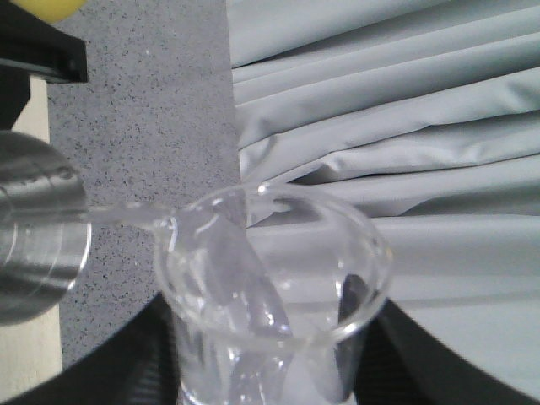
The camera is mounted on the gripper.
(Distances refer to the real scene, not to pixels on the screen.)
straight-line distance pixel (451,59) to pixel (51,368): 48 cm
camera depth of pixel (56,122): 30 cm
d(pixel (105,277), pixel (332,164)): 29 cm
